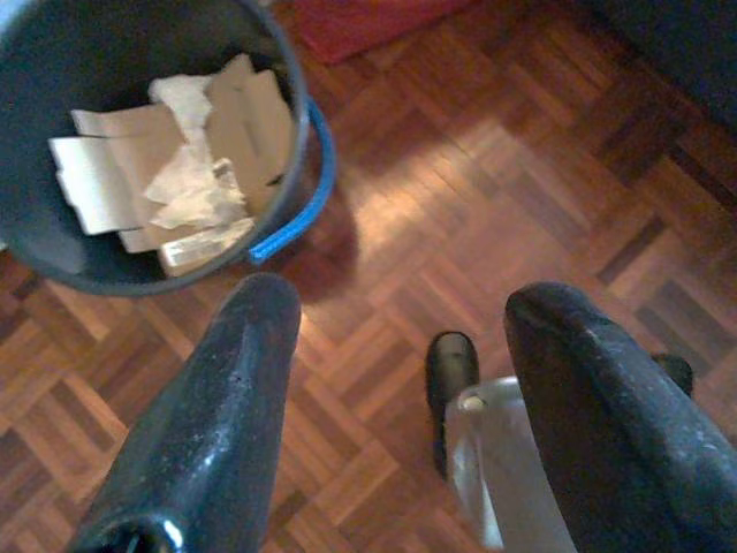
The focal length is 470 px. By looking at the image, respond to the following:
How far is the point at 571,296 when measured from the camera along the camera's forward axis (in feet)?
0.28

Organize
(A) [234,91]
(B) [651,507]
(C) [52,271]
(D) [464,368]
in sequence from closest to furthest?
(B) [651,507]
(C) [52,271]
(A) [234,91]
(D) [464,368]

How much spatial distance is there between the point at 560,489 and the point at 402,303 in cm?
57.0

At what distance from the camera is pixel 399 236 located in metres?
0.65

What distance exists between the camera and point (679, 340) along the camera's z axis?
2.040 ft

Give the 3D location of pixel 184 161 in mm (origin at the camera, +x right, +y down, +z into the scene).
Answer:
(-206, -128, 525)

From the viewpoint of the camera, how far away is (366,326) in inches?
25.50

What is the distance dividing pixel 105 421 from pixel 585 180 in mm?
759

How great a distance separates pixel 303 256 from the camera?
661mm

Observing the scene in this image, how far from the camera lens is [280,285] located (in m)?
0.09

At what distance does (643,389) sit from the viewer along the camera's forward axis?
0.202 feet

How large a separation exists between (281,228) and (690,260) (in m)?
0.57

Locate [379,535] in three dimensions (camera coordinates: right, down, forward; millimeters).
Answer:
(17, 350, 616)

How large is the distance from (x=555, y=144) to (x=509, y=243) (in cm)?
15.9

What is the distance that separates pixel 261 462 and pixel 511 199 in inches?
24.97

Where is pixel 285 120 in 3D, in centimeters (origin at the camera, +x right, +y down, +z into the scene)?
(-7.6, -14.3, 43.0)

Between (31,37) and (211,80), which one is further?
(211,80)

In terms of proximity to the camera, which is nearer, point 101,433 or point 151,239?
point 151,239

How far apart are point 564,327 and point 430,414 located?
1.909 feet

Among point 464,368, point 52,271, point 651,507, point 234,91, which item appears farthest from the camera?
point 464,368

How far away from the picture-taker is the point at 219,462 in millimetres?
56

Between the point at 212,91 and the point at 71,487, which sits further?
the point at 71,487

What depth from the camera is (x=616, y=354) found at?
0.220 feet
